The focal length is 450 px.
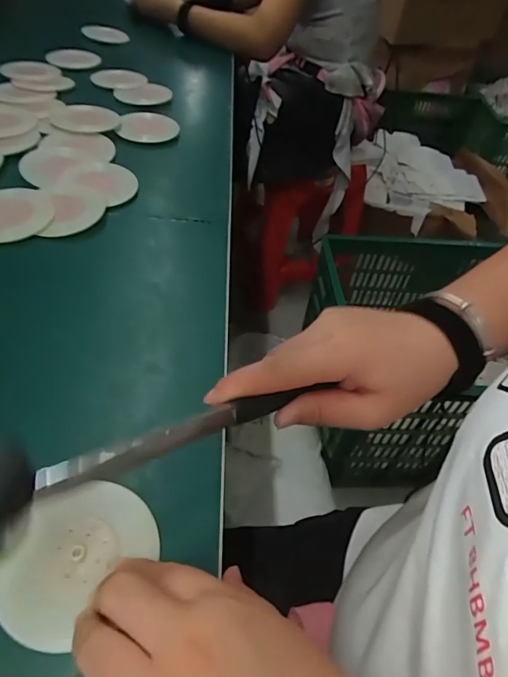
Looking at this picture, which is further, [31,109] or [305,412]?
[31,109]

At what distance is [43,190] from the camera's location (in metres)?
0.47

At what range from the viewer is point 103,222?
1.536 ft

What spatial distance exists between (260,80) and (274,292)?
590 millimetres

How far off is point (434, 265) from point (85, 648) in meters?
1.14

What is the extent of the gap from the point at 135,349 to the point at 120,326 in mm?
30

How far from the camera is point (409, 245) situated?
3.587 ft

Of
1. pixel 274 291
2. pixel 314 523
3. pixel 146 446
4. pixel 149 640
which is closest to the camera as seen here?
pixel 149 640

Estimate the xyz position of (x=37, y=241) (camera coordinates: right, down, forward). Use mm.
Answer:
(-208, -93, 427)

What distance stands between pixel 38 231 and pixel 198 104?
407 millimetres

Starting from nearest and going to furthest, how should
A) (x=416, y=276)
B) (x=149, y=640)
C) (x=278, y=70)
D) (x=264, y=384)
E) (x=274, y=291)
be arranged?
(x=149, y=640) < (x=264, y=384) < (x=278, y=70) < (x=416, y=276) < (x=274, y=291)

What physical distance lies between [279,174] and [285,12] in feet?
1.18

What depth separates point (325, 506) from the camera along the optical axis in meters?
0.63

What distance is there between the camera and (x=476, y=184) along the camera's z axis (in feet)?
5.34

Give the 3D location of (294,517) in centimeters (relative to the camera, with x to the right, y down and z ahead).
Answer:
(5.7, 25.3, 63.0)

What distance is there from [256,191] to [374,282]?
50.7 centimetres

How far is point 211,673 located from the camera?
0.17m

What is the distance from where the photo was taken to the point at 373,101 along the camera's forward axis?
1.04m

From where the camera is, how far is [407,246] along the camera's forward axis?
109.7 cm

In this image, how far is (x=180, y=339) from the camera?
37.4cm

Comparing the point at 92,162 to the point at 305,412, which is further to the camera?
the point at 92,162

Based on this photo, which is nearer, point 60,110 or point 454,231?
point 60,110

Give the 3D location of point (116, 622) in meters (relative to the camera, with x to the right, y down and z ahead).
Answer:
(-0.058, 0.120, 0.188)
